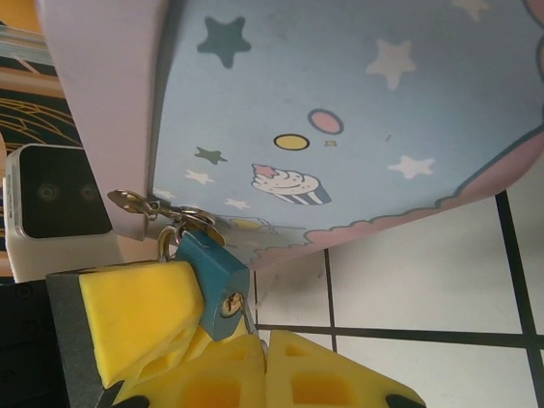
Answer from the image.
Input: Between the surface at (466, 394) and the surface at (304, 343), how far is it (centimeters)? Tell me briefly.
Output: About 8.0 centimetres, straight-line.
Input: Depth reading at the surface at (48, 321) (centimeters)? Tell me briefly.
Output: Looks like 14.9 centimetres.
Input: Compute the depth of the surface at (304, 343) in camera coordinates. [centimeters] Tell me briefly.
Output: The surface at (304, 343) sits about 8.2 centimetres away.
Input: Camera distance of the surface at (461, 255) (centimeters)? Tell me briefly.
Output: Somewhere near 13.2 centimetres.
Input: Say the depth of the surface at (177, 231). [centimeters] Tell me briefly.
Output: The surface at (177, 231) sits about 11.9 centimetres away.
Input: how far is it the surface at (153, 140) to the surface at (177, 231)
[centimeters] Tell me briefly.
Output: Roughly 4.6 centimetres.
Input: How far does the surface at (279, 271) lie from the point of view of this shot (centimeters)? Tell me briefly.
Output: Looks like 25.6 centimetres.
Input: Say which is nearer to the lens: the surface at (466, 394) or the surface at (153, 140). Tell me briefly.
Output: The surface at (153, 140) is nearer the lens.
